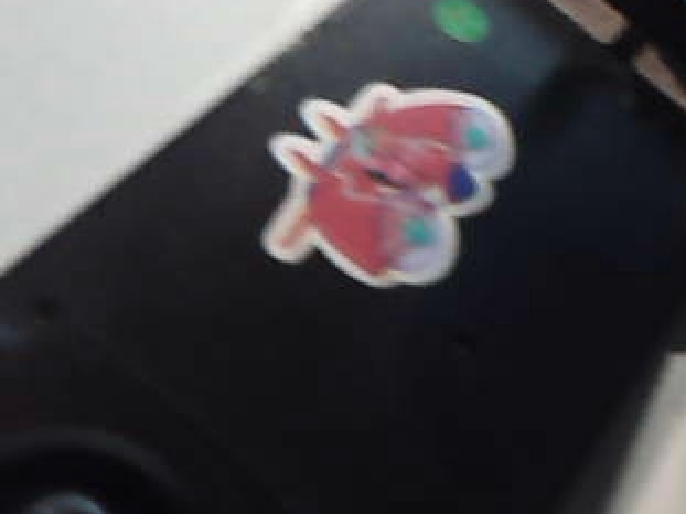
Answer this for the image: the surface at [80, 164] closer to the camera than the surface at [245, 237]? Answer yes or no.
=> no
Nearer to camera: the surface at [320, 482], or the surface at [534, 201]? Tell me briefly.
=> Closer: the surface at [320, 482]
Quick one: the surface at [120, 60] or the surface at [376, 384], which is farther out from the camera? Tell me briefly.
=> The farther one is the surface at [120, 60].
